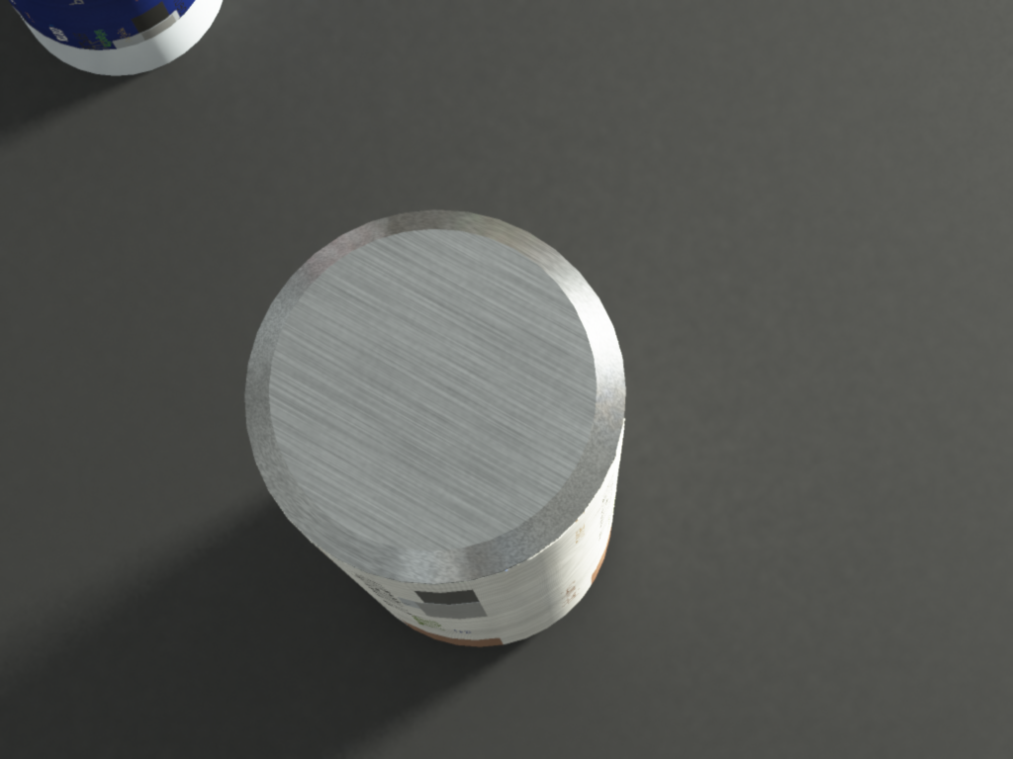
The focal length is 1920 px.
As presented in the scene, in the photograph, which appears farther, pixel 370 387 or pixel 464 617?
pixel 464 617

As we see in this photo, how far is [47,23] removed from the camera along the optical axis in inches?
15.39

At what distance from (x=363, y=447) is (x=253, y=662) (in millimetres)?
141

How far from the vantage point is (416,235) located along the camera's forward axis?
0.267 m

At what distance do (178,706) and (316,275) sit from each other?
151mm

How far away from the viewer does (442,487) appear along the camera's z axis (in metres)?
0.260

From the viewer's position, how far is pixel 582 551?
306 mm

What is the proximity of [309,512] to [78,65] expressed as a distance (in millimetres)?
188

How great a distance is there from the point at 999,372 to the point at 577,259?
9.0cm

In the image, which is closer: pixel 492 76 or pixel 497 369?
pixel 497 369

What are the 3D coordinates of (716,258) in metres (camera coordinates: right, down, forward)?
(0.044, -0.025, 0.403)

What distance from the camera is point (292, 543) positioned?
0.394 m

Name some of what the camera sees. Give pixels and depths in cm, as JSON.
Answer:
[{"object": "can", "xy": [444, 421], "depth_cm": 26.1}]

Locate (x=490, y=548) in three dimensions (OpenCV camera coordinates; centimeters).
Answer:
(-0.2, 2.3, 25.9)

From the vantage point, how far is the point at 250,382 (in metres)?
0.267

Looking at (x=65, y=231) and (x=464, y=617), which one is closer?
(x=464, y=617)

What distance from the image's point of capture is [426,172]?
409 mm

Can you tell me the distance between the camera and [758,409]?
0.396 meters
